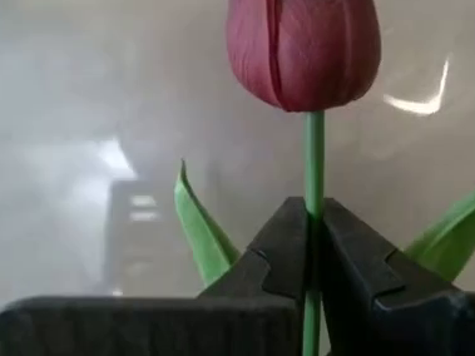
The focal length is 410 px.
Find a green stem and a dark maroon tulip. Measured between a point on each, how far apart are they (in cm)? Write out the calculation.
Green stem: pixel (313, 132), depth ≈ 9.2 cm
Dark maroon tulip: pixel (302, 26), depth ≈ 8.0 cm
Difference across the image ≈ 2.0 cm
Depth difference = 9.2 − 8.0 = 1.2 cm
Distance = √(difference across the image² + depth difference²) = √(2.0² + 1.2²) = 2.3 cm
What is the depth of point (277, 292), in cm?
6.0
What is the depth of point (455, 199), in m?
0.131
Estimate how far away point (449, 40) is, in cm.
13.1
